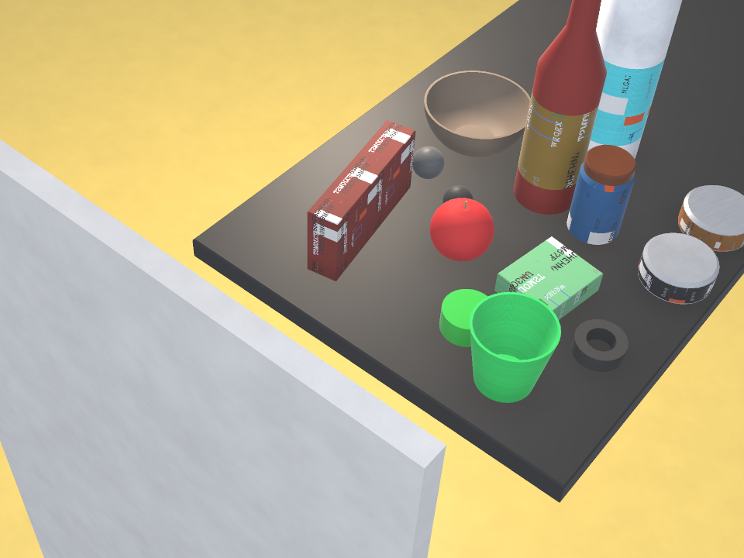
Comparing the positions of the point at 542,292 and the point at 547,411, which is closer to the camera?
the point at 547,411

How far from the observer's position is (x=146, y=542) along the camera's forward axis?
1.00 m

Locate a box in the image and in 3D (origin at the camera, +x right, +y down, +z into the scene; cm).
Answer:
(551, 277), at (19.7, -0.2, 117.0)

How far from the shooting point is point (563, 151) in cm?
120.7

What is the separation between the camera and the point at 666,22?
1.19m

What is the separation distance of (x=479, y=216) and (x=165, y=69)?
5.367 ft

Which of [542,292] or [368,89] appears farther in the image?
[368,89]

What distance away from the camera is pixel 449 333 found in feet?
3.71

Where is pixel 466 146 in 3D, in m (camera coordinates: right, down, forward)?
(0.115, -0.160, 1.295)

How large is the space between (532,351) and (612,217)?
0.21 m

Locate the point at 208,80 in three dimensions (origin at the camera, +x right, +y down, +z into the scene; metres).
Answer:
(-0.398, -0.483, 2.600)

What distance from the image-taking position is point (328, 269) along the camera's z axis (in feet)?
3.88

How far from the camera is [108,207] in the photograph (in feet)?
7.50

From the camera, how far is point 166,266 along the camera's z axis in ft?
2.21

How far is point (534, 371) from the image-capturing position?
1042mm

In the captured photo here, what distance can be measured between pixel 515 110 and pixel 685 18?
15.44 inches

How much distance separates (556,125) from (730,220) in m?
0.24

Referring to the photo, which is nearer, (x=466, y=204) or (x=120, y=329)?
(x=120, y=329)
